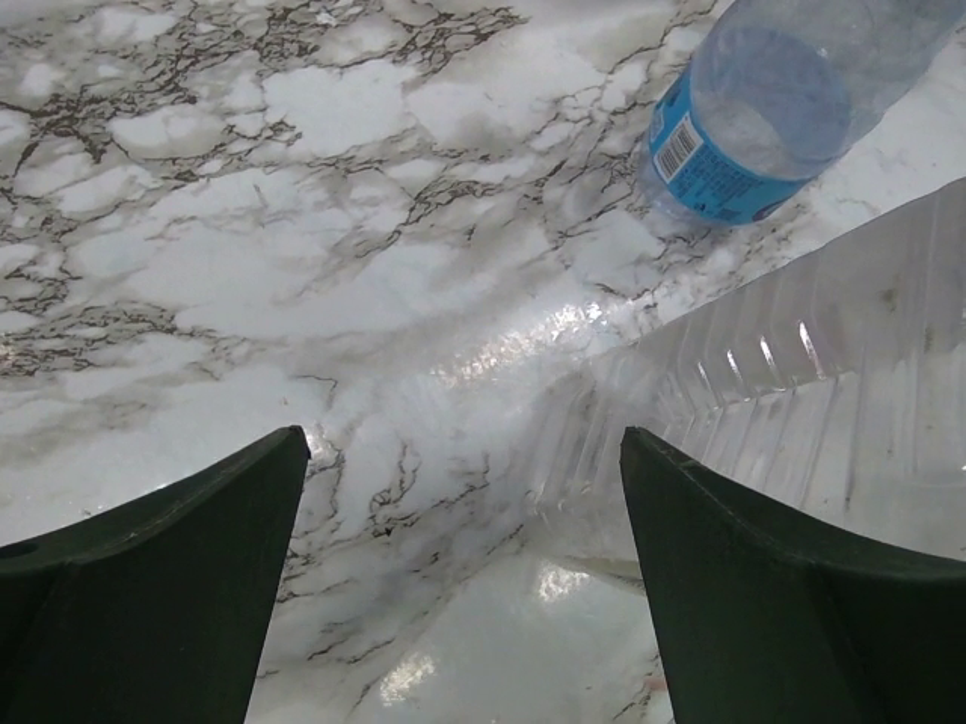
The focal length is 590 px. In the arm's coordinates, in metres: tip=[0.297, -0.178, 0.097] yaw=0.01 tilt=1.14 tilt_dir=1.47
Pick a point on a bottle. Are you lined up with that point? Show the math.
Bottle: pixel (790, 79)
Where the gripper would land, going straight down: (422, 470)
Error right in the picture ≈ 0.096 m
Error up in the picture ≈ 0.111 m
Picture right, in the arm's axes = (cos(yaw), sin(yaw)) = (cos(0.01), sin(0.01)) = (1.000, 0.010)
Picture up, in the arm's axes = (-sin(yaw), cos(yaw)) = (-0.010, 1.000)
Move = error right × picture right + error up × picture up = 0.096 × (1.000, 0.010) + 0.111 × (-0.010, 1.000) = (0.095, 0.112) m
New position = tip + move = (0.297, -0.178) + (0.095, 0.112) = (0.392, -0.066) m
Length of the move = √(0.095² + 0.112²) = 0.147 m
Lined up (within 0.02 m)? 0.147 ≥ 0.02, so no
